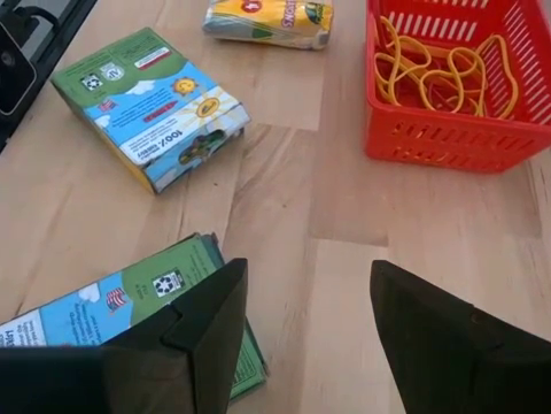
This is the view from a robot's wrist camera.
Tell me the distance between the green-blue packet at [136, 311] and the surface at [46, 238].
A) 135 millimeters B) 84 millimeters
B)
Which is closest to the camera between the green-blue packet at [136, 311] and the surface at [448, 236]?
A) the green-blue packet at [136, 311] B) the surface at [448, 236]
A)
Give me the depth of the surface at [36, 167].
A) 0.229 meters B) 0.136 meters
A)
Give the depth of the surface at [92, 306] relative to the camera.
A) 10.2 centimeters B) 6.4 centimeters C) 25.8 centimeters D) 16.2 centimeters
D)
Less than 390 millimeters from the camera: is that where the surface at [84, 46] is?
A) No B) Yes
B)
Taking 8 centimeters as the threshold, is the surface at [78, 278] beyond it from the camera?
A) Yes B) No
A)
